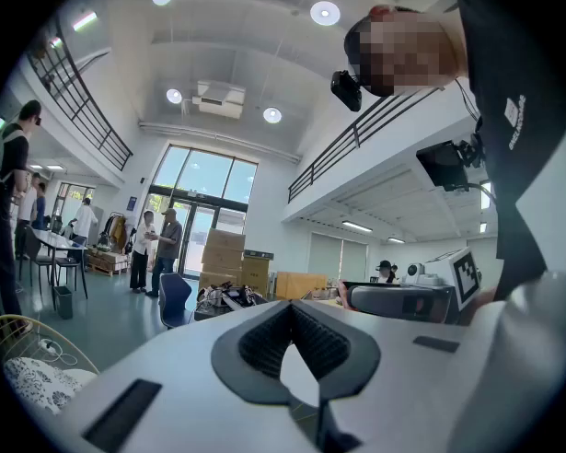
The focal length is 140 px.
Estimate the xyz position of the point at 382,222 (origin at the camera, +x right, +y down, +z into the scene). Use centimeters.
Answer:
(289.4, -13.1, 352.8)

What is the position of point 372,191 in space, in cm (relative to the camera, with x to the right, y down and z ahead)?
(168.7, -68.0, 231.9)

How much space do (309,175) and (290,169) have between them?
154.4 cm

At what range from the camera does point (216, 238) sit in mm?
2637

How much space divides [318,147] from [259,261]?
3330 millimetres

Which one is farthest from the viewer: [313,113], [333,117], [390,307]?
[313,113]

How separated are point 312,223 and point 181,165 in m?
4.987

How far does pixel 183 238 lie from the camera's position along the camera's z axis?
374.1cm

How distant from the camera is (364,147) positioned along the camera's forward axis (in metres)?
1.679

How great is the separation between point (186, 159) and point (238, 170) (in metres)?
1.919

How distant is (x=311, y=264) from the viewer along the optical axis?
4617mm

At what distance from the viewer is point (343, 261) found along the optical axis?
478.6 centimetres

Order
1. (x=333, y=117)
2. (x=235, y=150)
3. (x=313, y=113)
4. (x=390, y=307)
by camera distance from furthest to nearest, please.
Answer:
(x=235, y=150), (x=313, y=113), (x=333, y=117), (x=390, y=307)

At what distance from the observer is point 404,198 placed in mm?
2215

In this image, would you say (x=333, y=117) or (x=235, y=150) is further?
(x=235, y=150)

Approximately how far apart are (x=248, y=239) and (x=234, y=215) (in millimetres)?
965

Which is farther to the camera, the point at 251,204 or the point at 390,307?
the point at 251,204

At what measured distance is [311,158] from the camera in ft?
12.319

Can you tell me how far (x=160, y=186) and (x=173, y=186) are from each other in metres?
0.454

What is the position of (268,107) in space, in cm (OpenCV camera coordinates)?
(-45.7, -356.7, 341.3)

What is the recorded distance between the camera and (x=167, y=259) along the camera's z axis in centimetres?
197.5

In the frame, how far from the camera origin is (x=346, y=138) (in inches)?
87.53

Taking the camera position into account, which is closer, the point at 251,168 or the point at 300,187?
the point at 300,187
